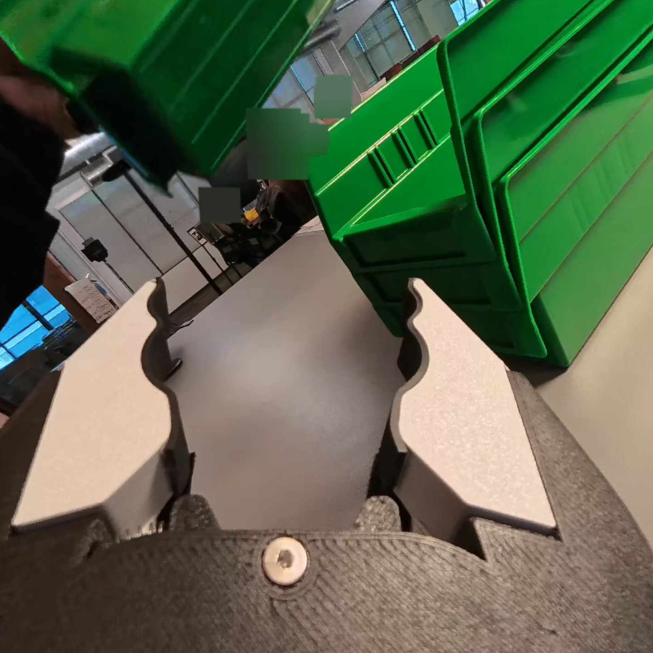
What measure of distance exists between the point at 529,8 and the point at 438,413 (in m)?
0.164

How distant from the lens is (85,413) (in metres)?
0.071

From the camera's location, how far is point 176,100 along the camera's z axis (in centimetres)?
18.5

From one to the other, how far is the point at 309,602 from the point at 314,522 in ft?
0.539

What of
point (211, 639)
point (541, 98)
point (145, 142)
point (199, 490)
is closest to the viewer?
point (211, 639)

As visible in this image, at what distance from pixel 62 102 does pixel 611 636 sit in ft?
1.228

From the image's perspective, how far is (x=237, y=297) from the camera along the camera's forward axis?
0.761 metres

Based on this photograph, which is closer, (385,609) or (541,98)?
(385,609)

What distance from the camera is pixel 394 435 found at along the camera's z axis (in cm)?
7.6

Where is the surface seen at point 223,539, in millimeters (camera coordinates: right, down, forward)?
(-15, 30, 53)

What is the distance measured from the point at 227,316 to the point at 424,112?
0.500 metres

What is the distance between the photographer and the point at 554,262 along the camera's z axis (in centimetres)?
17.2

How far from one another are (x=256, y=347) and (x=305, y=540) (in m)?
0.408

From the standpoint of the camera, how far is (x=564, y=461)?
0.076m

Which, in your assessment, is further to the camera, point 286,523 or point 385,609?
point 286,523

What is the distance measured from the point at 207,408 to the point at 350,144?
0.297m

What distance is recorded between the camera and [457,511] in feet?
0.218

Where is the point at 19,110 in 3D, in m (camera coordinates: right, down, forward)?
(-0.236, -0.166, 0.249)

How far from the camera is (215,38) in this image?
0.188 metres

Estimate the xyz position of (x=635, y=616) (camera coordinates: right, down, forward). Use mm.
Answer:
(41, 39, 57)

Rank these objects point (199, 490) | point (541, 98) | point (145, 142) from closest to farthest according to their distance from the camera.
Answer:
point (541, 98) → point (145, 142) → point (199, 490)

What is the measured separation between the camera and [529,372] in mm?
203
